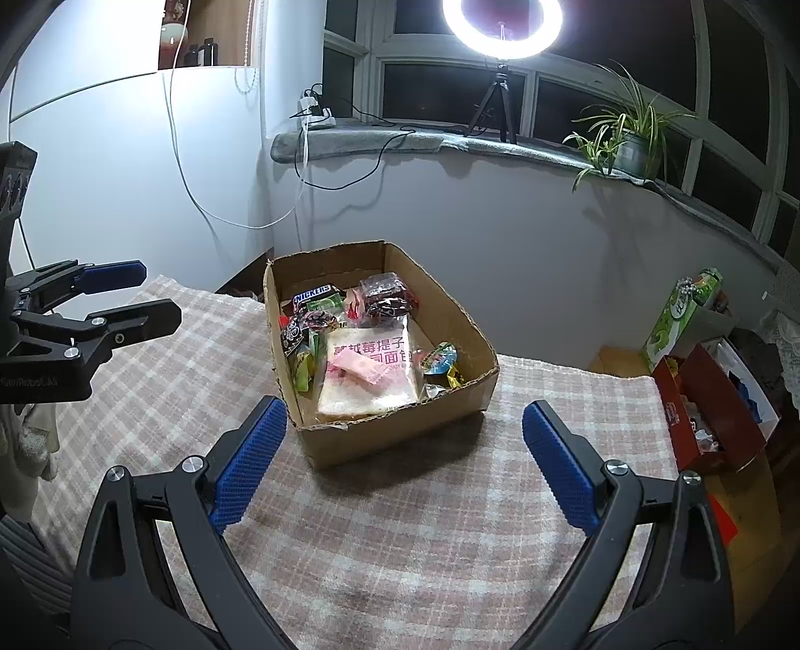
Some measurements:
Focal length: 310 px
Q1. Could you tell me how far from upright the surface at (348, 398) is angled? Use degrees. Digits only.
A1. 86

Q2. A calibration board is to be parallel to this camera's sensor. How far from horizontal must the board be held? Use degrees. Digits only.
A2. 51

